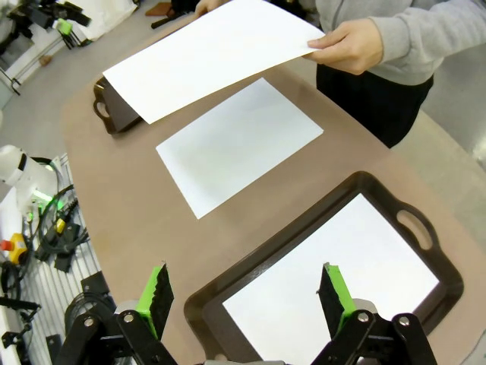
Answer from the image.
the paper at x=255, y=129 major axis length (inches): 12
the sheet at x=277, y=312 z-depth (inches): 16
